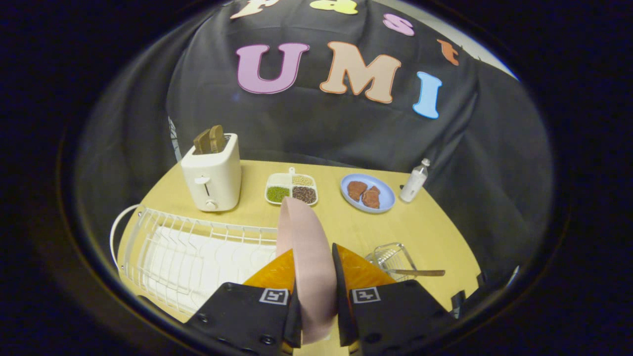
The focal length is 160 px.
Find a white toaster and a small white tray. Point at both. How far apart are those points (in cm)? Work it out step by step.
White toaster: pixel (211, 169), depth ≈ 30.5 cm
Small white tray: pixel (280, 179), depth ≈ 55.8 cm
Difference across the image ≈ 10.5 cm
Depth difference = 55.8 - 30.5 = 25.3 cm
Total distance = √(difference across the image² + depth difference²) = √(10.5² + 25.3²) = 27.4 cm
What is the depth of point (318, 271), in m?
0.08
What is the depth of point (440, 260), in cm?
32.7
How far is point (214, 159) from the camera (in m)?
0.31
